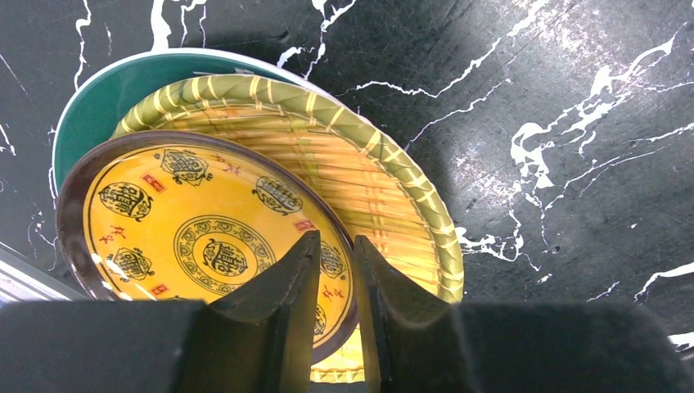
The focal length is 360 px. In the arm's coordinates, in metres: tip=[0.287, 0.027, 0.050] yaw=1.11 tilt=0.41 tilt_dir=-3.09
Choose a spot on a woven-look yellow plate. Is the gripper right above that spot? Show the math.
Woven-look yellow plate: at (256, 110)
Where the gripper would land: (335, 242)
Gap right in the image ≈ -0.026 m
Gap up in the image ≈ 0.055 m
Image right, in the arm's axes = (cos(yaw), sin(yaw)) = (cos(1.11), sin(1.11)) = (0.445, 0.896)
Image up, in the arm's axes = (-sin(yaw), cos(yaw)) = (-0.896, 0.445)
Move = gap right × image right + gap up × image up = -0.026 × (0.445, 0.896) + 0.055 × (-0.896, 0.445) = (-0.061, 0.001) m
New position = tip + move = (0.287, 0.027) + (-0.061, 0.001) = (0.226, 0.028) m
Distance to move = √((-0.061)² + 0.001²) = 0.061 m
Lined up (within 0.02 m)? 0.061 ≥ 0.02, so no
